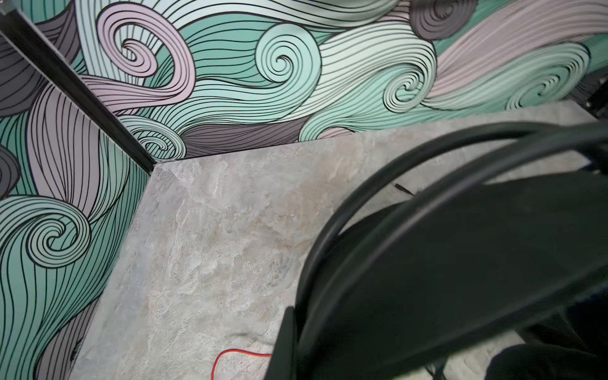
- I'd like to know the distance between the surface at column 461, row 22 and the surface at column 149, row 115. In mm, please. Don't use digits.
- seven hundred eighteen millimetres
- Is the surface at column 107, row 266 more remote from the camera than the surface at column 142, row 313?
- yes
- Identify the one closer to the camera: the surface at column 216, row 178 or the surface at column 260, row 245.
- the surface at column 260, row 245
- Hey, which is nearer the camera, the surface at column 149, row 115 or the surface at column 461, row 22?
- the surface at column 461, row 22
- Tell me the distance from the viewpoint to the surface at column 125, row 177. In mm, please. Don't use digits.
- five hundred seventy-five millimetres
